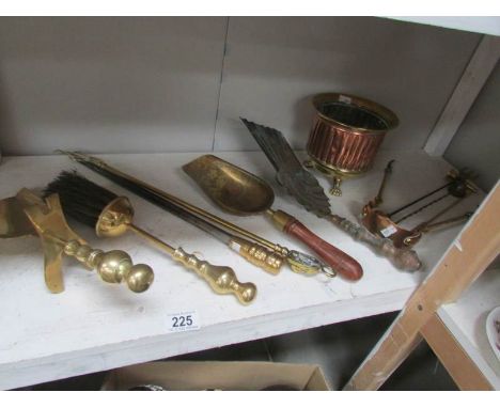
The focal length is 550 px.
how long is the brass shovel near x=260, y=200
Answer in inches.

Approximately 13.6 inches.

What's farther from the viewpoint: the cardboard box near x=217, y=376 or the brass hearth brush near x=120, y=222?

My answer is the cardboard box.

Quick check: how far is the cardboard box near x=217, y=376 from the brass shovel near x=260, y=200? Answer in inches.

I get 13.3 inches.

